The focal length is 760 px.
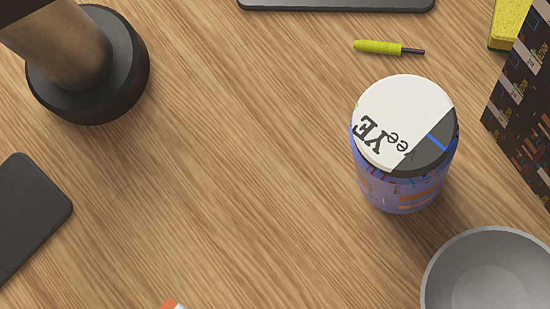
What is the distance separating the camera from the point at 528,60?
413 millimetres

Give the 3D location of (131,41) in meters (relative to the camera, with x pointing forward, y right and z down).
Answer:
(0.590, -0.111, -0.087)

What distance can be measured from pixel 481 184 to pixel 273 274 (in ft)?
0.551

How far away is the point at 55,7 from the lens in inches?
19.19

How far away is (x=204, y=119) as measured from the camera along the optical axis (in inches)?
23.82

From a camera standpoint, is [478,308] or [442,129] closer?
[442,129]

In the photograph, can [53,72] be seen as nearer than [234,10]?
Yes

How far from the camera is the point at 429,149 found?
1.405 ft

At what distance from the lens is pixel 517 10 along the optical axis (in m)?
0.559

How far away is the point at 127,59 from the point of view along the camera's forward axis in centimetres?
58.8

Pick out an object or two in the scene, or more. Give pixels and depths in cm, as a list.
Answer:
- plug [384, 47]: 58.7 cm
- jar [402, 142]: 43.1 cm

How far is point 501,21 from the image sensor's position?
55.8 cm

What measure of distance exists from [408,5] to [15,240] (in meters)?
0.358

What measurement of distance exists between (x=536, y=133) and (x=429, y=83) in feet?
0.282

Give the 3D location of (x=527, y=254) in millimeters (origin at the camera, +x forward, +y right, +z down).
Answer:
(526, 175, 69)

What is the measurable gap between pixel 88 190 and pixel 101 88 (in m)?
0.084

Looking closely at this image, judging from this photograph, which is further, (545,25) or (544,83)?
(544,83)

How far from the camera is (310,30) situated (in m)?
0.609
